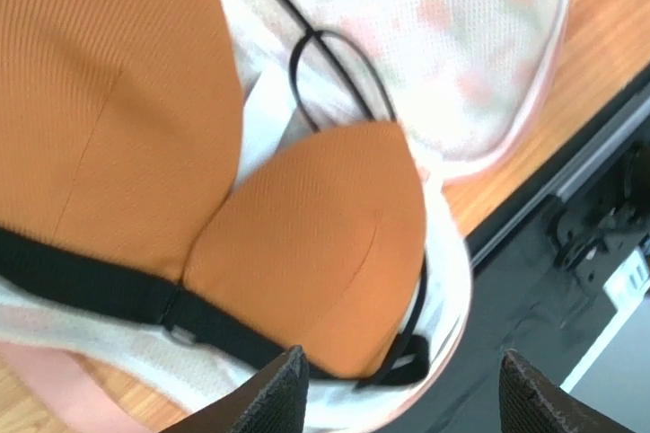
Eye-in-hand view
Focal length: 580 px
Give the pixel coordinates of the bra.
<79, 104>

